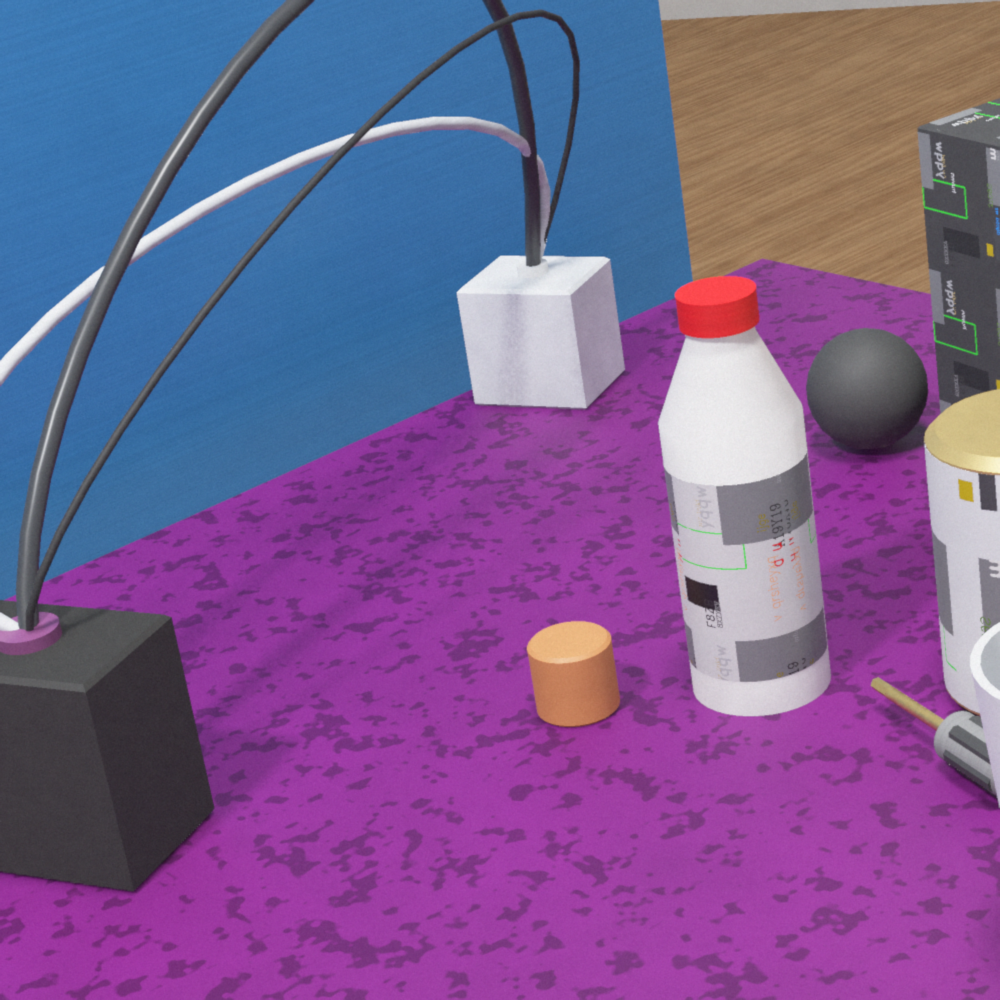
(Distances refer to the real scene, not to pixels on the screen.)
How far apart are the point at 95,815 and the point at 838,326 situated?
1.889 feet

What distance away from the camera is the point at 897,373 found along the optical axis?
1144mm

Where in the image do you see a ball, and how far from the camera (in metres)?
(867, 388), 1.141 metres

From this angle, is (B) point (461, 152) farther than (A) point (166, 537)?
Yes

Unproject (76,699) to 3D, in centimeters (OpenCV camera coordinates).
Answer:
(-14.9, 7.0, 87.9)

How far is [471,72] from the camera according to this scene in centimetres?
137.0

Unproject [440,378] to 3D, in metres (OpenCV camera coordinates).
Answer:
(-0.034, -0.068, 1.405)

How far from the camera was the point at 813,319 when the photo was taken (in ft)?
4.405

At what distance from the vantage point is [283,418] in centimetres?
134.0

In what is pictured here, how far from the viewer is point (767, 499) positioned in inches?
36.46

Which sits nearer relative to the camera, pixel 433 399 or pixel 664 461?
pixel 664 461

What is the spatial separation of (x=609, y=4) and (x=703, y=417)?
56.6cm

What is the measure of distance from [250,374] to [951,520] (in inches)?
20.29

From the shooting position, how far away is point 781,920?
835 millimetres

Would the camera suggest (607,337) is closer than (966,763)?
No

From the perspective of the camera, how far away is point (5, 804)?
918 millimetres

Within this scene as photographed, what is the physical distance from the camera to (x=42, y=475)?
0.920 meters

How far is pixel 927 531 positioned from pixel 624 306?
0.434 m

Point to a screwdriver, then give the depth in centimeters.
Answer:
(951, 737), 89.3 centimeters
